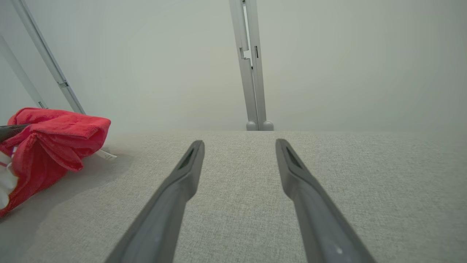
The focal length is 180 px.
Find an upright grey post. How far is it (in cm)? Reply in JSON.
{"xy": [251, 73], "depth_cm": 60.5}
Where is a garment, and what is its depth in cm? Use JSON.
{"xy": [50, 135], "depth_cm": 25.5}
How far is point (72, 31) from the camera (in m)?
0.761
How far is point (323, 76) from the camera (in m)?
0.535
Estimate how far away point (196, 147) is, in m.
0.102
